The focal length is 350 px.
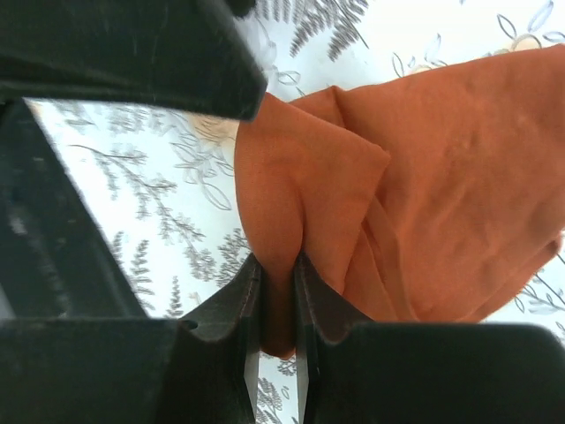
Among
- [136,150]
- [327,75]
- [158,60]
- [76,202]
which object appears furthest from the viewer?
[76,202]

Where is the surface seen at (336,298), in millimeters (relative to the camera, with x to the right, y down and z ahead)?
(15, 22, 94)

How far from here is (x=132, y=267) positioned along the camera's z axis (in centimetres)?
21.4

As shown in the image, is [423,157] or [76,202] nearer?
[423,157]

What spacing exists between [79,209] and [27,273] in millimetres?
77

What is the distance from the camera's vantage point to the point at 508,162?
5.06 inches

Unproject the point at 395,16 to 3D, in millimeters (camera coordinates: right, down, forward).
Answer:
(47, -84, 144)

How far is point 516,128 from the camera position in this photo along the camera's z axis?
0.415 ft

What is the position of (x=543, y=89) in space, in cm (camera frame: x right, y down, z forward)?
(9.2, -4.5, 12.2)

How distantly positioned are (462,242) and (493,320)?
37 mm

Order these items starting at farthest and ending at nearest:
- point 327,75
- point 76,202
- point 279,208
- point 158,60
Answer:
point 76,202
point 327,75
point 279,208
point 158,60

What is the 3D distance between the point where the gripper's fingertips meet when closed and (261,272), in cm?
3.1

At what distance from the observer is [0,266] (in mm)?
264

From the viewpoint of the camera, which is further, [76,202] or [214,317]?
[76,202]

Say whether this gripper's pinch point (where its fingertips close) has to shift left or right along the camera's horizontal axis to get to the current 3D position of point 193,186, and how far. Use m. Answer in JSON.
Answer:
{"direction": "left", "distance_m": 0.048}

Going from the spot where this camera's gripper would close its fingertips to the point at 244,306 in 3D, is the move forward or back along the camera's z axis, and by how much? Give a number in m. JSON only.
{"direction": "back", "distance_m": 0.063}

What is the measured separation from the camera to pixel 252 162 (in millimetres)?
123

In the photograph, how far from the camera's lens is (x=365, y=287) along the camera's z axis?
144 millimetres

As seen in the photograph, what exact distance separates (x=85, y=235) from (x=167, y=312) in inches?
3.05

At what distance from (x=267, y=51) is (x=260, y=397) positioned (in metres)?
0.182

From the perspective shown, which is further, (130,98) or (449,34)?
(449,34)

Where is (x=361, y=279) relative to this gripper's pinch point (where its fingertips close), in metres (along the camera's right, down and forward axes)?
(0.034, 0.007, -0.005)

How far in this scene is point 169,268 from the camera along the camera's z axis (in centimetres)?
20.3

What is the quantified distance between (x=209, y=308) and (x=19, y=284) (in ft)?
0.821

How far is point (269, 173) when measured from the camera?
12.4cm

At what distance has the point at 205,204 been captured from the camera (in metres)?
0.189
